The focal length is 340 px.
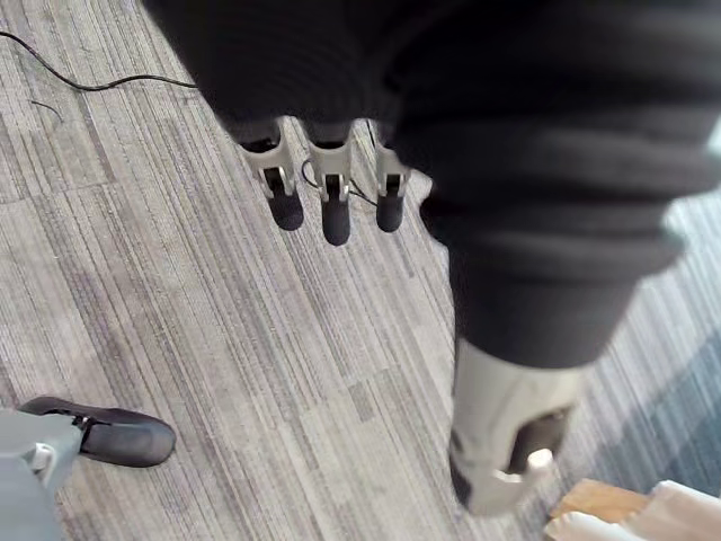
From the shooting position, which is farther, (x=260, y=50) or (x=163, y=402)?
(x=163, y=402)

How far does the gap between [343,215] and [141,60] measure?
625 mm

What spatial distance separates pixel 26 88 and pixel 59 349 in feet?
1.289

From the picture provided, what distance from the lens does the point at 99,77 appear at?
538 millimetres

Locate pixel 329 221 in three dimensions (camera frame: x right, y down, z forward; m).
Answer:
(-0.022, -0.033, 0.185)

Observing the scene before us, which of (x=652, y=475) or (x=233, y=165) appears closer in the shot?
(x=233, y=165)

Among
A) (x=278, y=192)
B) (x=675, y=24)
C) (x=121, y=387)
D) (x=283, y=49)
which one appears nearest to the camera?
(x=675, y=24)

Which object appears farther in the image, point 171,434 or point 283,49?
point 171,434

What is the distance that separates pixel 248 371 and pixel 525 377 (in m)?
0.543

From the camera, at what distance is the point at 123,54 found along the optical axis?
0.557m

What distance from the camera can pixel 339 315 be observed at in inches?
24.21

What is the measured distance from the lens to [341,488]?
56.2 centimetres

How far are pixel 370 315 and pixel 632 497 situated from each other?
742 mm

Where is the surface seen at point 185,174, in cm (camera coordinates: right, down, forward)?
(-30.2, -17.7, 56.1)

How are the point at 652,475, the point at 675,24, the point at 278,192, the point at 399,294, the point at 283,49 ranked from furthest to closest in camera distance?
the point at 652,475 → the point at 399,294 → the point at 278,192 → the point at 283,49 → the point at 675,24

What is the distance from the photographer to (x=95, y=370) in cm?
46.8

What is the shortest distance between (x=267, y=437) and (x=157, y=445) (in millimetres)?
149

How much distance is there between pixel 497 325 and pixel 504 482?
0.040 meters

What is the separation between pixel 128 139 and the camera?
539mm

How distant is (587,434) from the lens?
32.43 inches

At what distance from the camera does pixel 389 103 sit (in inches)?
2.74

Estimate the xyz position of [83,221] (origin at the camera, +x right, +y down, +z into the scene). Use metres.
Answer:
(-0.416, -0.088, 0.498)

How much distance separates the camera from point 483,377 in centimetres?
6.6
